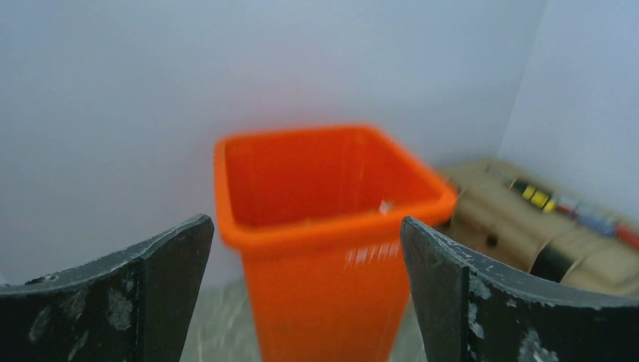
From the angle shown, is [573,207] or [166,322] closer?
[166,322]

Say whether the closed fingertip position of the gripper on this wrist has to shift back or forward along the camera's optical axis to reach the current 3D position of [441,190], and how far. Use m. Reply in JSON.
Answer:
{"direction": "forward", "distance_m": 0.277}

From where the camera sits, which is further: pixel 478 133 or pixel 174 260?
pixel 478 133

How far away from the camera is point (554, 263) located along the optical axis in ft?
1.892

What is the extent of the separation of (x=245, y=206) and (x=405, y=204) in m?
0.293

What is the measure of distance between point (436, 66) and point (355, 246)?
0.513m

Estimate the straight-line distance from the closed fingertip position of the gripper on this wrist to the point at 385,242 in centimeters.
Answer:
29.4

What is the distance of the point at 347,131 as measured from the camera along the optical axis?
2.047 feet

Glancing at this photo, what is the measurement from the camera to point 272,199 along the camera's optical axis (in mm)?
647

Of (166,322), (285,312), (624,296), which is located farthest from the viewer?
(624,296)

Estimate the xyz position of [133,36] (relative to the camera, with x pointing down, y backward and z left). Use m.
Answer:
(-0.226, -0.496, 0.285)

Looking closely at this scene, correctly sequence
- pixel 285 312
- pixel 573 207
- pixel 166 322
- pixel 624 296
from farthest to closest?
pixel 573 207
pixel 624 296
pixel 285 312
pixel 166 322

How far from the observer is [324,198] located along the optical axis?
2.238ft

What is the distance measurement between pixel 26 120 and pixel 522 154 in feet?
3.518

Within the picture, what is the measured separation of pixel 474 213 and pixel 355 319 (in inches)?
15.50

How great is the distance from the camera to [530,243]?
62.2 centimetres

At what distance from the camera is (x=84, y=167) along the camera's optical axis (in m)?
0.557

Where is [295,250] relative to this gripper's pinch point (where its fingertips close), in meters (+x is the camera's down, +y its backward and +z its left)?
(0.062, -0.236, 0.021)

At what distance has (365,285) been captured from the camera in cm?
46.4

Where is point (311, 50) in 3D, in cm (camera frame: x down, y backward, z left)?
(-24.9, -60.7, 1.3)

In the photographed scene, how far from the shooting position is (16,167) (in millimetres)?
521

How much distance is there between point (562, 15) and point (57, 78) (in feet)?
3.273

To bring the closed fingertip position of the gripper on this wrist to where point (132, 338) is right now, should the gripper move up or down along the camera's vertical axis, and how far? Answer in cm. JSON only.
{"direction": "down", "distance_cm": 2.4}

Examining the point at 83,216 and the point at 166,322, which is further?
the point at 83,216

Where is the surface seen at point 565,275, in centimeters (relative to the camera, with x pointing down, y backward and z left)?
(16.1, -56.1, -43.1)

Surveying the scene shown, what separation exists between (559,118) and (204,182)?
0.827 m

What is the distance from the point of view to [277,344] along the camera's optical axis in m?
0.485
